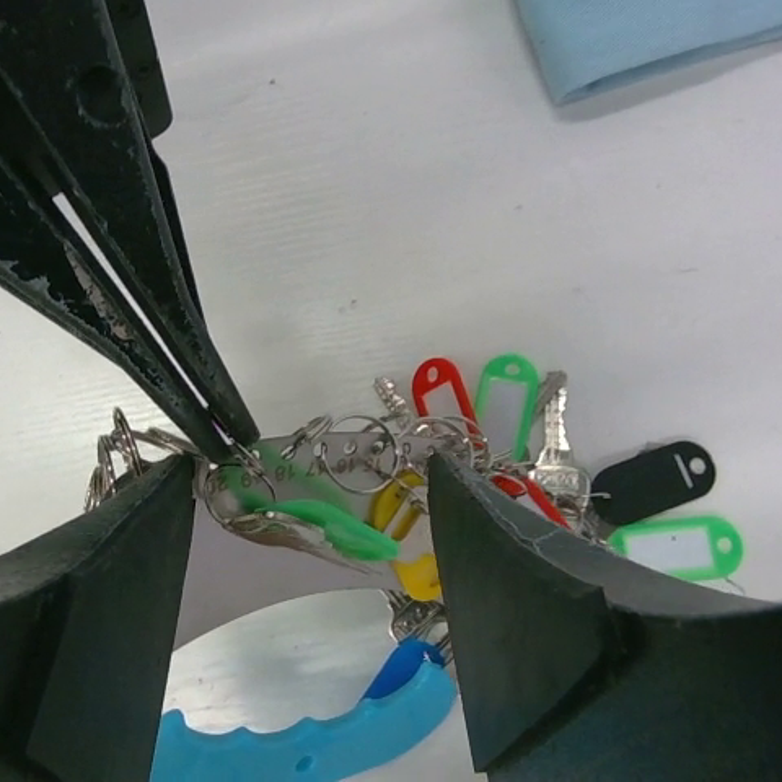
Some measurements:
Relative to the gripper, how far over to the left or right is the blue handle located at x=328, y=750?
0.2 inches to the right

